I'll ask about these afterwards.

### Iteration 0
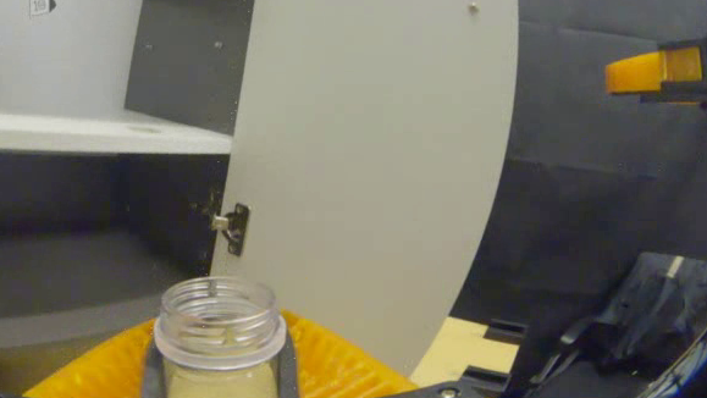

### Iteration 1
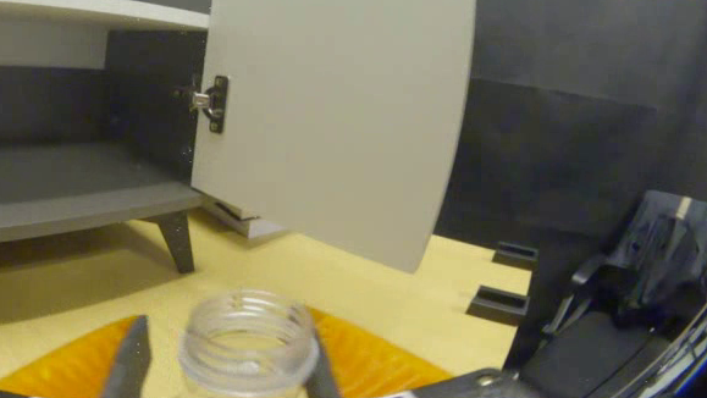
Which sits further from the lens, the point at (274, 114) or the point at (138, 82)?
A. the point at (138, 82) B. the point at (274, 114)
A. the point at (138, 82)
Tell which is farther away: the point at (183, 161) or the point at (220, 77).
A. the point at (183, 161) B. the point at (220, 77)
A. the point at (183, 161)
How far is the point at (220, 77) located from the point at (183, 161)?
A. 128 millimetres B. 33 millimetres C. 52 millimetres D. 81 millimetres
A. 128 millimetres
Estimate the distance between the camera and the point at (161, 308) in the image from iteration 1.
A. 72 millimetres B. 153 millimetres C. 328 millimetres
C. 328 millimetres

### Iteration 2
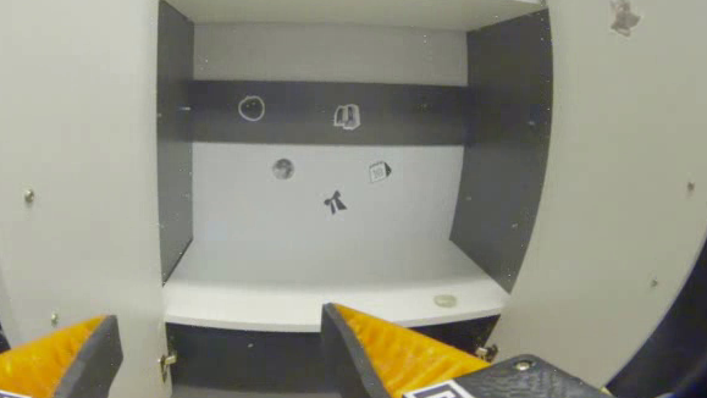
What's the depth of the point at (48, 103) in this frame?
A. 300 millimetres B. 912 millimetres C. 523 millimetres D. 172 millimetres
D. 172 millimetres
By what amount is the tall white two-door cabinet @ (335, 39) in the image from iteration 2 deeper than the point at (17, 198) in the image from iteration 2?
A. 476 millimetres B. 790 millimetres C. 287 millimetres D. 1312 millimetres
A. 476 millimetres
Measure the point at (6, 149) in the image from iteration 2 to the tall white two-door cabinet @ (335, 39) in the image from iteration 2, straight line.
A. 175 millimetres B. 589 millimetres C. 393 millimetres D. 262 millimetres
B. 589 millimetres
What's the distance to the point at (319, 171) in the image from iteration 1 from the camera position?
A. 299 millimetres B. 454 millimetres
A. 299 millimetres
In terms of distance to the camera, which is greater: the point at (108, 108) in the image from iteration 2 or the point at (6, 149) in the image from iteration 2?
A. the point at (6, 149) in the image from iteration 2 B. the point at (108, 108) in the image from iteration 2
B. the point at (108, 108) in the image from iteration 2
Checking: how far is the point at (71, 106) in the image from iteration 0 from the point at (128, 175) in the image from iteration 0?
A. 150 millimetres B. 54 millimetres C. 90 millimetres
A. 150 millimetres
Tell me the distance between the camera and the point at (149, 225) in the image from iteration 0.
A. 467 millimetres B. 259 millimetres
A. 467 millimetres
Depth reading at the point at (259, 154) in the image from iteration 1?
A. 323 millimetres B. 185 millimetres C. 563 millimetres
A. 323 millimetres
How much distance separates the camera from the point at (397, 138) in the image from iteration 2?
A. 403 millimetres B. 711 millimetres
B. 711 millimetres
